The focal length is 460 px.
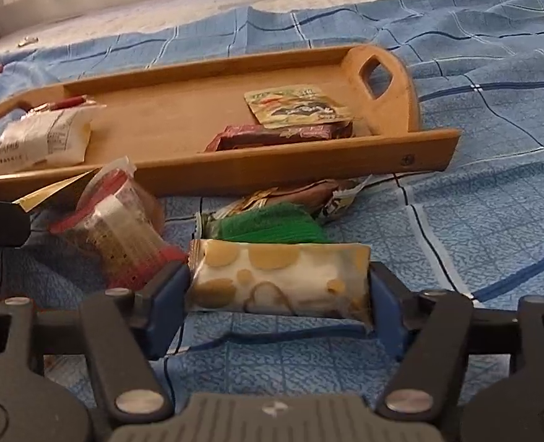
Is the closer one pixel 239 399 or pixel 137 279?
pixel 239 399

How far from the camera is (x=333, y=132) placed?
0.899 feet

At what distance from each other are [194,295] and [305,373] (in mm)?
45

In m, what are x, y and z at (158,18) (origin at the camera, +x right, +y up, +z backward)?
(-0.296, 0.513, -1.084)

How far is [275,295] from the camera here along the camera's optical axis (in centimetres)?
12.8

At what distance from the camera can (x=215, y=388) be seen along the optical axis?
0.481 ft

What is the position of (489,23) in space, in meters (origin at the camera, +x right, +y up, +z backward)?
(0.305, 0.265, -0.548)

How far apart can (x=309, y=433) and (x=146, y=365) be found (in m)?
0.03

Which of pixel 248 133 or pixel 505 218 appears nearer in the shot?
pixel 505 218

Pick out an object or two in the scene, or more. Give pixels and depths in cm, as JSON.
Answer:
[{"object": "cream dotted snack pack", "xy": [282, 284], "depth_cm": 12.9}]

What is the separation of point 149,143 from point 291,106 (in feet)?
0.35

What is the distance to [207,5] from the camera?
1159 millimetres

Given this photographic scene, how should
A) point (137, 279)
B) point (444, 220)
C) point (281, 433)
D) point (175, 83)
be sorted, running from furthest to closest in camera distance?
1. point (175, 83)
2. point (444, 220)
3. point (137, 279)
4. point (281, 433)

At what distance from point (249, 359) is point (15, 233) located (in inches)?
4.17

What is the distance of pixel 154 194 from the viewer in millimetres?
259

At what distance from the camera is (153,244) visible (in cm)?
19.5

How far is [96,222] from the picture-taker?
0.20 metres

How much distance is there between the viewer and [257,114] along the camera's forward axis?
33.7cm
